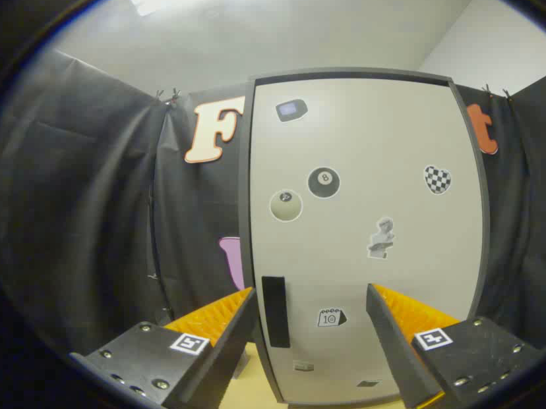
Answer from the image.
Q: Camera distance of the spot at pixel [182, 99]?
A. 610 mm
B. 429 mm
C. 867 mm
A: C.
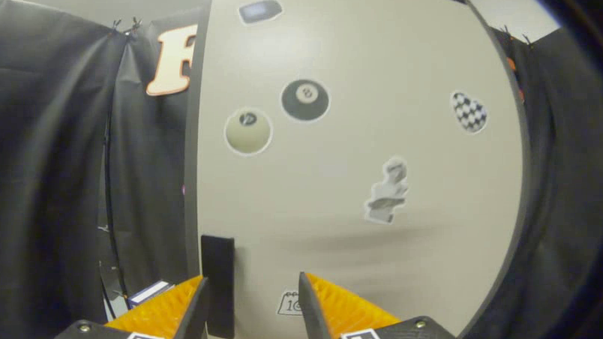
Q: Camera distance of the spot at pixel [85, 58]?
A. 471 mm
B. 314 mm
A: A.
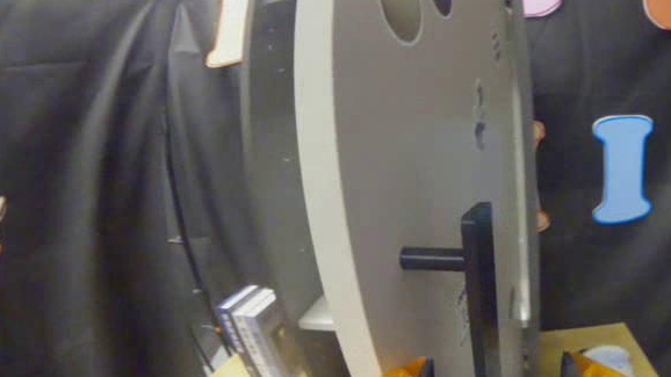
Q: Camera distance of the spot at pixel [565, 324]?
A. 488 mm
B. 775 mm
C. 1953 mm
D. 1230 mm
A: B.
